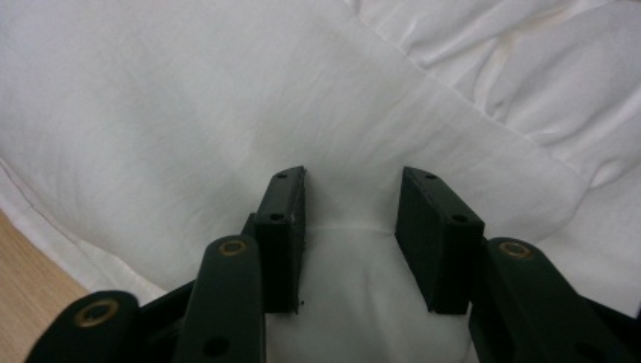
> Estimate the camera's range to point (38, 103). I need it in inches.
about 6.3 inches
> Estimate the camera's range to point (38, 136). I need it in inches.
about 6.2 inches
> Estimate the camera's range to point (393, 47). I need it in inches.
about 5.1 inches
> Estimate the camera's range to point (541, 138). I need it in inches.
about 4.7 inches
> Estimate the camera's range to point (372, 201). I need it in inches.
about 5.2 inches
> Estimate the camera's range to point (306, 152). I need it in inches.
about 5.2 inches
